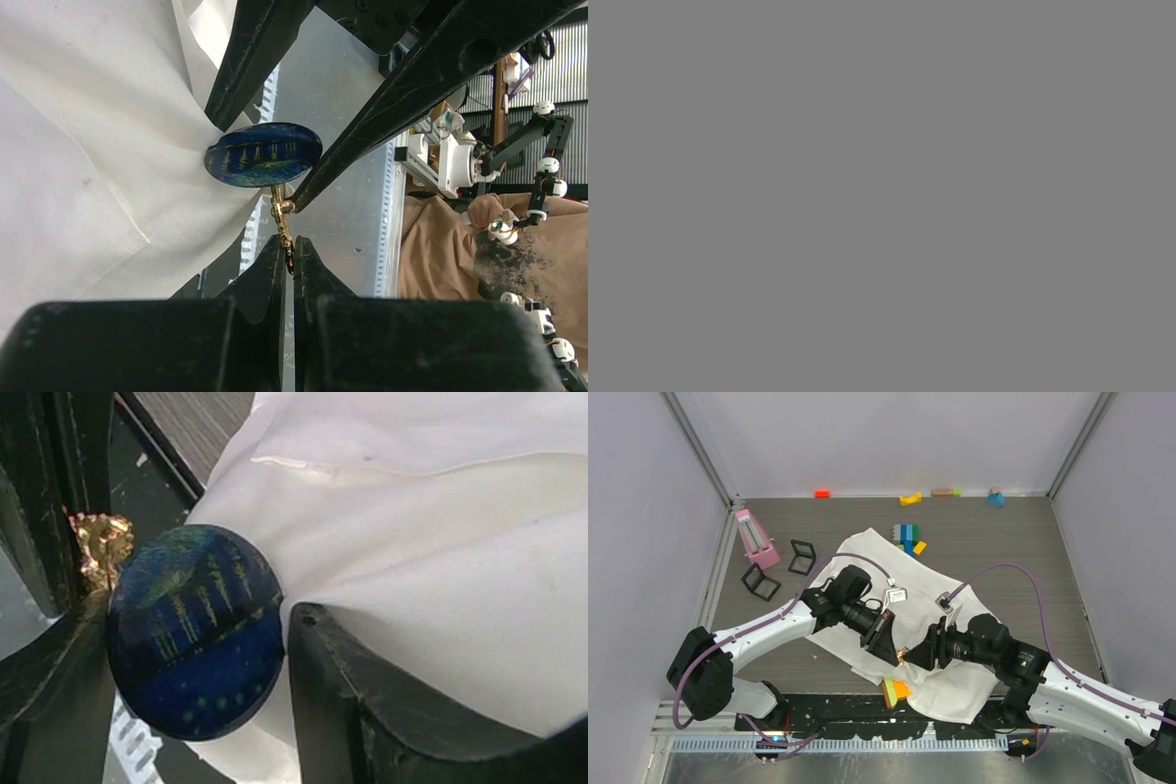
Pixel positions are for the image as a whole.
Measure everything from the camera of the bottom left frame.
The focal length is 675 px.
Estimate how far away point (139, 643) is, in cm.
12.8
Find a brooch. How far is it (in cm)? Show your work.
Location: (196, 630)
Edge pixels: (195, 525), (195, 741)
Apparent size = 741 - 525 = 216 px
Actual size ≈ 4.3 cm
Depth = focal length · actual size / apparent size = 675 · 4.3 / 216 = 13.4 cm
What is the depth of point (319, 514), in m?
0.15
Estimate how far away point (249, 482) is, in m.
0.16
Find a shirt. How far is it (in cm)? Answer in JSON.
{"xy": [562, 548], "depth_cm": 13.9}
